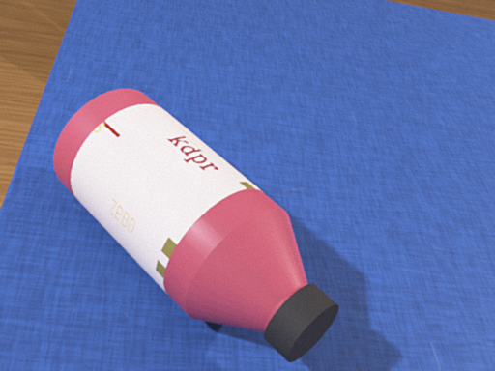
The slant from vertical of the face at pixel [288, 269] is 58 degrees.
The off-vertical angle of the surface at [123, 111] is 81 degrees.
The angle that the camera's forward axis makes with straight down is 51 degrees.
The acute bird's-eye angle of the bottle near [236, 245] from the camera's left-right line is 46 degrees.
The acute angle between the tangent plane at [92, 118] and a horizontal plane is 33 degrees.
